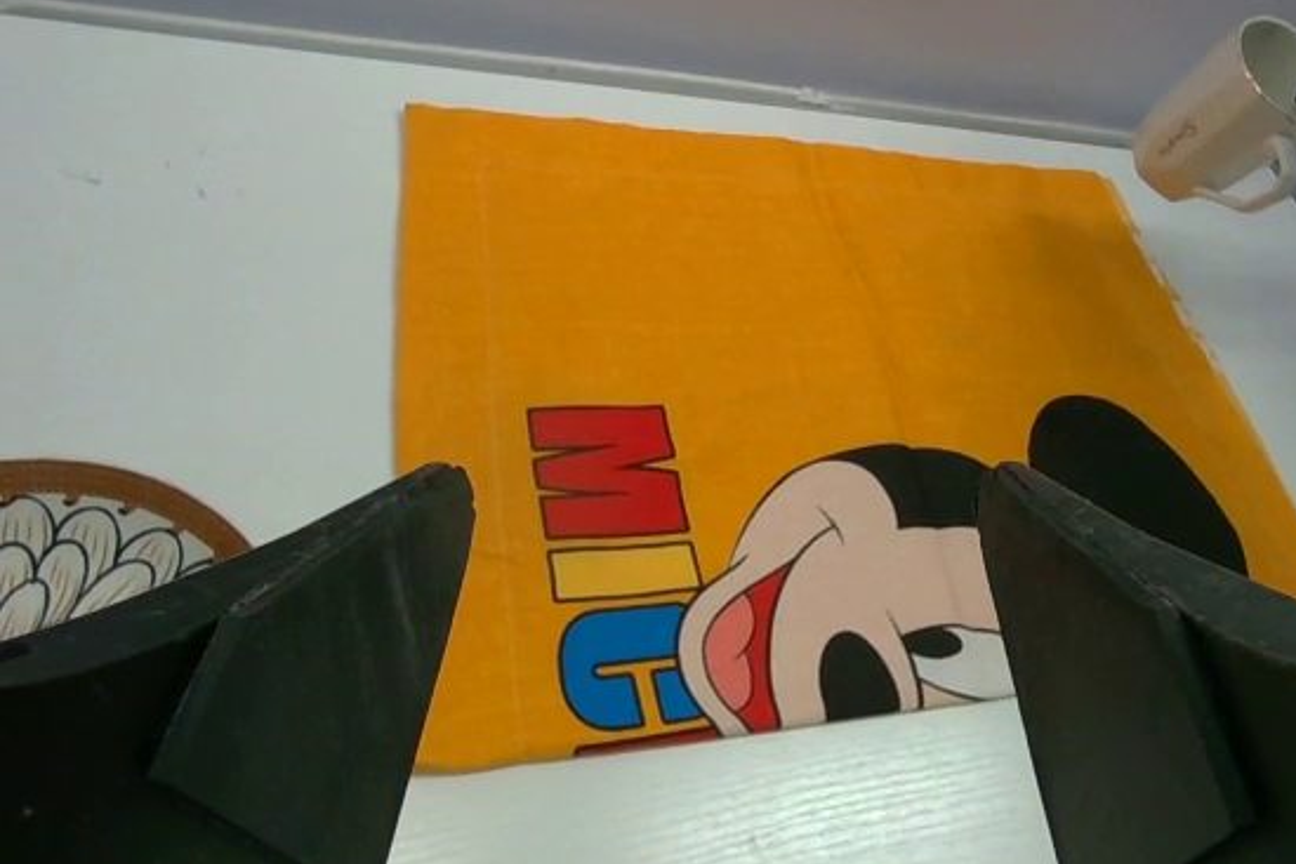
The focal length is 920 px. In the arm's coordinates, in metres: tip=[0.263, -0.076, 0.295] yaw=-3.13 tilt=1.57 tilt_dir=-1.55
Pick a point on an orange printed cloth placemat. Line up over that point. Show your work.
Orange printed cloth placemat: at (724, 370)
Spot straight below the gripper: (537, 851)
Gap right in the picture ≈ 0.068 m
Gap up in the picture ≈ 0.256 m
Picture right, in the arm's axes = (cos(yaw), sin(yaw)) = (cos(-3.13), sin(-3.13)) = (-1.000, -0.012)
Picture up, in the arm's axes = (-sin(yaw), cos(yaw)) = (0.012, -1.000)
Move = gap right · picture right + gap up · picture up = 0.068 · (-1.000, -0.012) + 0.256 · (0.012, -1.000) = (-0.065, -0.257) m
Target = tip + move = (0.263, -0.076) + (-0.065, -0.257) = (0.198, -0.333) m
Length of the move = √((-0.065)² + (-0.257)²) = 0.265 m
Lined up to begin with (within 0.02 m)? 0.265 ≥ 0.02, so no
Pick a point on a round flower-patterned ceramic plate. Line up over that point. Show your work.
Round flower-patterned ceramic plate: at (97, 535)
Spot straight below the gripper: (537, 851)
Gap right in the picture ≈ -0.200 m
Gap up in the picture ≈ 0.107 m
Picture right, in the arm's axes = (cos(yaw), sin(yaw)) = (cos(-3.13), sin(-3.13)) = (-1.000, -0.012)
Picture up, in the arm's axes = (-sin(yaw), cos(yaw)) = (0.012, -1.000)
Move = gap right · picture right + gap up · picture up = -0.200 · (-1.000, -0.012) + 0.107 · (0.012, -1.000) = (0.201, -0.105) m
Target = tip + move = (0.263, -0.076) + (0.201, -0.105) = (0.464, -0.181) m
Length of the move = √(0.201² + (-0.105)²) = 0.227 m
Lined up to begin with (within 0.02 m)? 0.227 ≥ 0.02, so no
